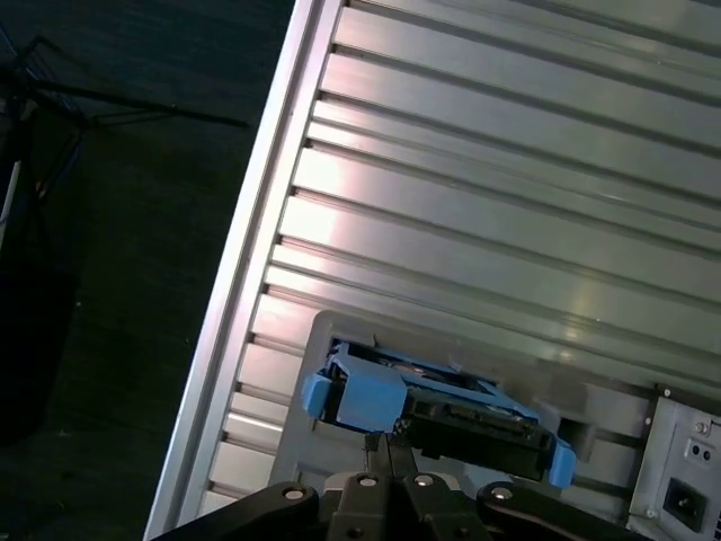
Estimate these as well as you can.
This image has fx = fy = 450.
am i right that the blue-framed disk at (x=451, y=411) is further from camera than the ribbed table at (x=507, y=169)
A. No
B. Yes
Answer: A.
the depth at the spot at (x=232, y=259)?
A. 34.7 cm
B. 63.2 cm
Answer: A.
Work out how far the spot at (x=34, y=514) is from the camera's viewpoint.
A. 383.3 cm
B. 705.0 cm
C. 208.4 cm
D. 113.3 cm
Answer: D.
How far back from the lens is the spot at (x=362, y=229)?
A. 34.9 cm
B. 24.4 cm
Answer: A.
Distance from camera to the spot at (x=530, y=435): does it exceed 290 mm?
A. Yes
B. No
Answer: B.
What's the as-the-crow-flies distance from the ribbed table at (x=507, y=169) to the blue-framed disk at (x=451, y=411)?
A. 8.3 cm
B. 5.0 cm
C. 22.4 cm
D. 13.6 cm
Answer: C.
